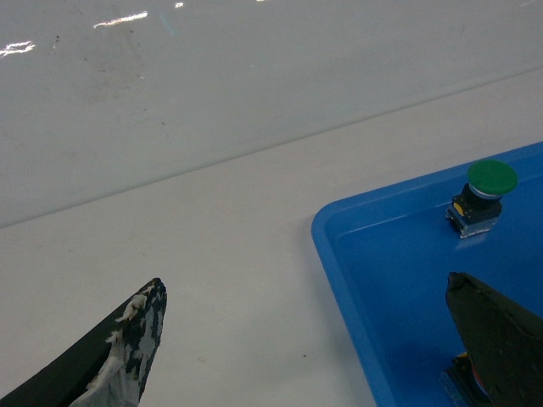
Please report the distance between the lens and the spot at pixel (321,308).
31.8 cm
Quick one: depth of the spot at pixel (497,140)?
42.2 cm
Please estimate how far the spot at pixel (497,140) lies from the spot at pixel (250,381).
39.6 cm
